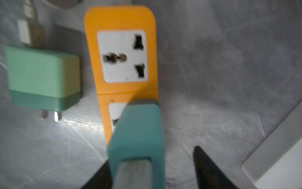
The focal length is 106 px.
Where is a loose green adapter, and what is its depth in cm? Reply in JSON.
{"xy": [42, 73], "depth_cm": 8.5}
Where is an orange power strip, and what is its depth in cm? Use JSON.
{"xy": [120, 19], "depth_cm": 7.2}
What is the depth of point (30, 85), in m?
0.09
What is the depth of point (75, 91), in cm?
10.3
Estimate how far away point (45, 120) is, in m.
0.12
